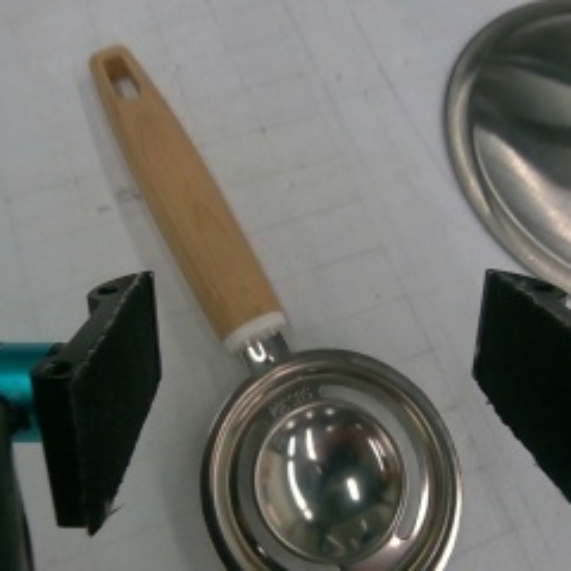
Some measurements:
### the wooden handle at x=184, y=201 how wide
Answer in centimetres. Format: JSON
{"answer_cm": 2.2}

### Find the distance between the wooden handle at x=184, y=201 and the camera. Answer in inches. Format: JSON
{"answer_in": 6.4}

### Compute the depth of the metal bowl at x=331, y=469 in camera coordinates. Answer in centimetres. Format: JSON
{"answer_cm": 14.5}

